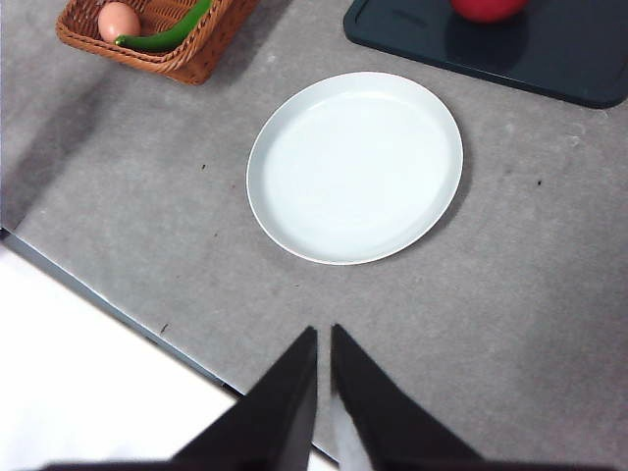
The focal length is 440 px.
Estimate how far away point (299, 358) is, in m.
0.101
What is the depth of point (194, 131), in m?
0.454
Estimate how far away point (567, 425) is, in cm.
28.4
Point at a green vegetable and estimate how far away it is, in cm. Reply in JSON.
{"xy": [164, 41], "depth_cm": 44.9}
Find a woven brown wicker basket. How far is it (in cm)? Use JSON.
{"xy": [188, 64], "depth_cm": 43.5}
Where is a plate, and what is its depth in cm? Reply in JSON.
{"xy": [354, 171], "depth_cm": 38.7}
